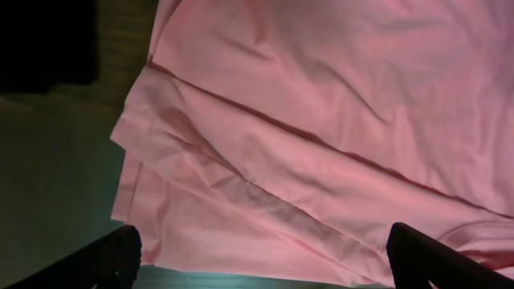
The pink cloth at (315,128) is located 0.171m from the end effector's fingertips.
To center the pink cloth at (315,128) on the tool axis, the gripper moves 0.054m right and 0.024m down.
